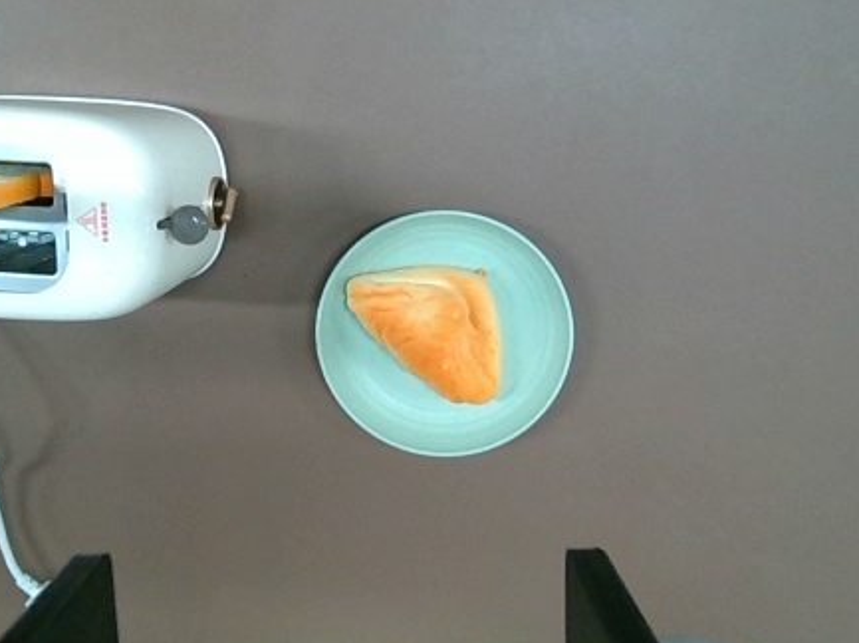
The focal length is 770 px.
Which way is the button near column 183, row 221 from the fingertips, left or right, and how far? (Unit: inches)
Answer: 4.8 in to the left
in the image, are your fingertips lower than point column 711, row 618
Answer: no
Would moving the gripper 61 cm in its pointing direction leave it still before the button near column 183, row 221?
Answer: no
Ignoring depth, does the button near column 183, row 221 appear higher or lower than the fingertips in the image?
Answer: higher
